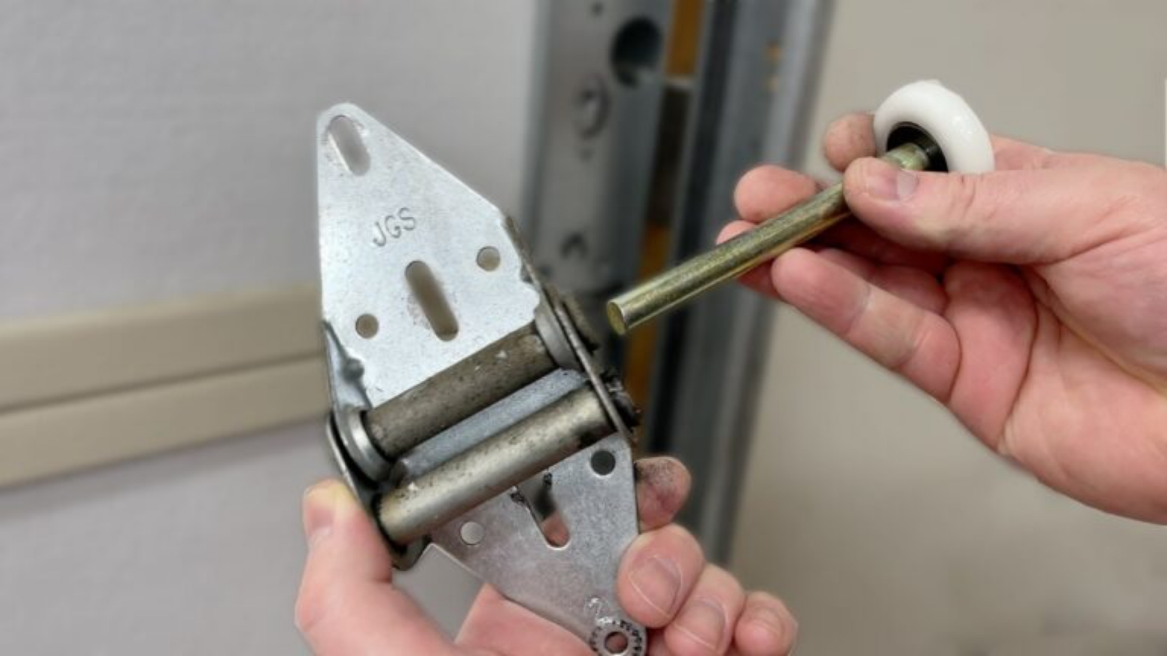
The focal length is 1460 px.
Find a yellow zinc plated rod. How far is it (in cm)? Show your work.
Position in the image: (748, 248)
Opposite edges: (611, 322), (937, 147)
Span in the image = sqrt((937 - 611)^2 + (322 - 147)^2) = 370 px
True span ≈ 8.5 cm
Depth = focal length * true span / span in the image = 1460 * 8.5 / 370 = 33.5 cm
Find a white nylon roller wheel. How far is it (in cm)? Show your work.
Position in the image: (937, 124)
Opposite edges: (887, 98), (992, 153)
Span in the image = sqrt((992 - 887)^2 + (153 - 98)^2) = 119 px
True span ≈ 2.8 cm
Depth = focal length * true span / span in the image = 1460 * 2.8 / 119 = 34.4 cm
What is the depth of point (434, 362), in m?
0.34
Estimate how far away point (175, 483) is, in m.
0.46
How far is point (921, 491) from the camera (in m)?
0.48
